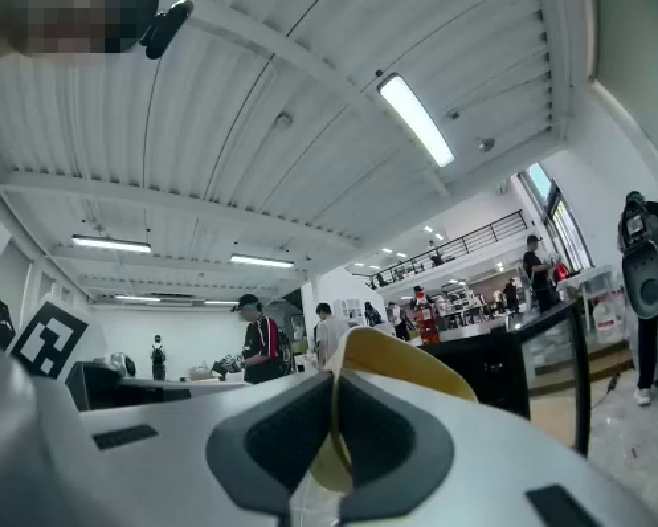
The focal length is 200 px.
- Could you estimate how far the surface at column 273, row 197 is from the camera? Answer in metres. No need to be exact. Just the number.
= 2.5
- What depth would a depth sensor at the camera report for the surface at column 176, row 224? Answer in metres. No need to be exact. Just the number.
= 2.5
- distance from camera to the surface at column 438, row 109? Answer in metres. No need to be exact. Just the number.
= 1.5
- Is the distance from the camera to the surface at column 242, row 110 greater than the distance to the surface at column 241, row 163?
= No
- What is the depth value of the surface at column 489, row 113? Answer in metres. No need to be exact. Just the number.
= 1.5
- Let me check the distance from the surface at column 176, row 224 to the surface at column 489, row 113. Answer in metres. No need to be exact. Just the number.
= 4.1
- distance camera the surface at column 305, row 109
Answer in metres. No need to be exact. Just the number.
= 1.5
